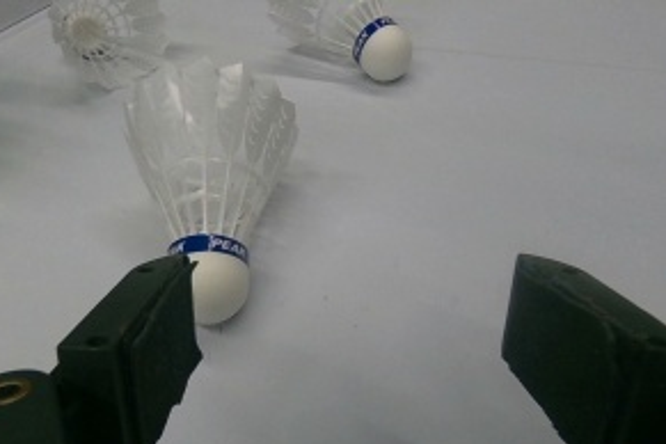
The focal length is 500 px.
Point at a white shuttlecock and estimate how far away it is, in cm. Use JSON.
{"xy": [211, 131], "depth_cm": 15.8}
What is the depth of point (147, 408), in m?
0.072
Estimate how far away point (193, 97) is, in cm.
15.9
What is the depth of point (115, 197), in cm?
21.4
